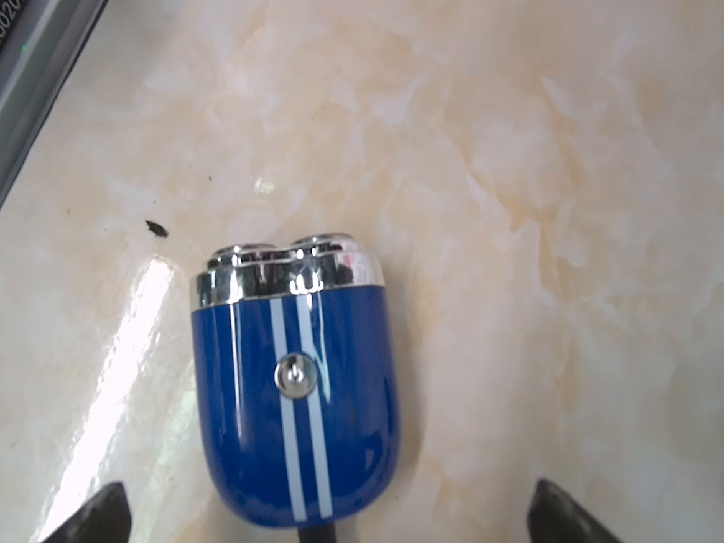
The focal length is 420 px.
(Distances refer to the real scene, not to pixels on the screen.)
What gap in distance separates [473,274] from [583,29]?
0.108m

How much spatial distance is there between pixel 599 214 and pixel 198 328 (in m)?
0.143

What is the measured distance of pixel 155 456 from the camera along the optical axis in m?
0.125

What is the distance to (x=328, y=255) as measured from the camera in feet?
0.348

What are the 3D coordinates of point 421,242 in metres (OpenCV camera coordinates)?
(0.020, -0.010, 0.150)

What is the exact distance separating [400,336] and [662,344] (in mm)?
90

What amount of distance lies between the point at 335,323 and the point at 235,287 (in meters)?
0.026

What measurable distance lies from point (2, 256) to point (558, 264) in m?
0.192

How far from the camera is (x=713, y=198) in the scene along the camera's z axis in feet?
0.546

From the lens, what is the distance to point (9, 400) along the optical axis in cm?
12.4

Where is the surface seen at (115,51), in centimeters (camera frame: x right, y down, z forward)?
(-9.4, -7.8, 15.2)

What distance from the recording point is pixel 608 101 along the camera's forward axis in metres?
0.171

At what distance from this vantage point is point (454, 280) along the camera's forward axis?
0.148m

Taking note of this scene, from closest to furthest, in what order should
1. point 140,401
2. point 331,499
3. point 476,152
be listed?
point 331,499
point 140,401
point 476,152

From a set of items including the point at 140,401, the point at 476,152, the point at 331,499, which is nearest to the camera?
the point at 331,499

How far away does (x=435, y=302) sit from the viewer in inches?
5.72

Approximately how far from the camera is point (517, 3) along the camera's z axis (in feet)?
0.578

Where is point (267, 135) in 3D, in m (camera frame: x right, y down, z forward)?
(-0.035, -0.047, 0.152)

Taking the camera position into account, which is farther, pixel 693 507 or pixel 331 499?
pixel 693 507

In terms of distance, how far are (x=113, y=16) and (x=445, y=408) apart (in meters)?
0.183

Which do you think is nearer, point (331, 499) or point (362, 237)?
point (331, 499)

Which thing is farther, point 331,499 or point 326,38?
point 326,38

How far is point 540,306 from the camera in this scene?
0.490 ft
